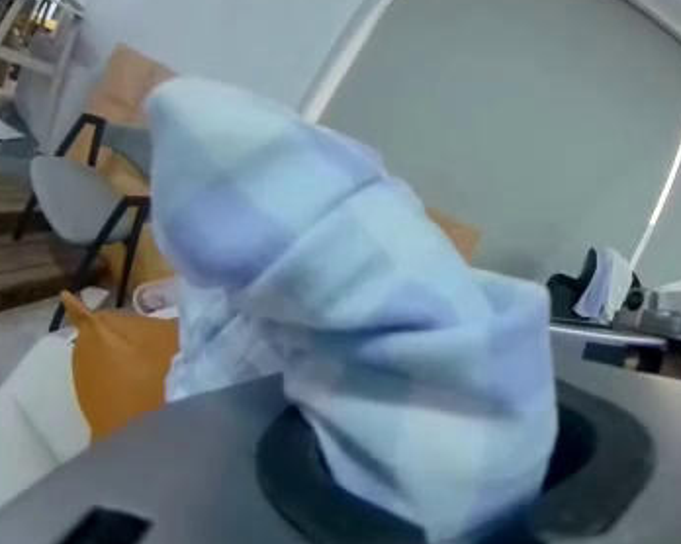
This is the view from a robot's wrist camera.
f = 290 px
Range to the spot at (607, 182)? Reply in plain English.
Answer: From where the picture was taken, the spot at (607, 182) is about 96.3 centimeters away.
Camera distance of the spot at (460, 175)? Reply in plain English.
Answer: From where the picture was taken, the spot at (460, 175) is about 115.3 centimeters away.
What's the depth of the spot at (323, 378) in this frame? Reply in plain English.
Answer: The spot at (323, 378) appears at a camera distance of 8.6 centimeters.
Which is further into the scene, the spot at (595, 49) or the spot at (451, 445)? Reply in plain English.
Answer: Of the spot at (595, 49) and the spot at (451, 445), the more remote from the camera is the spot at (595, 49).
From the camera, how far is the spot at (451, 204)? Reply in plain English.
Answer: Seen from the camera, the spot at (451, 204) lies at a depth of 119.9 centimeters.
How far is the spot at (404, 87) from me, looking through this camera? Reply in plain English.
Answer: In camera coordinates, the spot at (404, 87) has a depth of 111.3 centimeters.
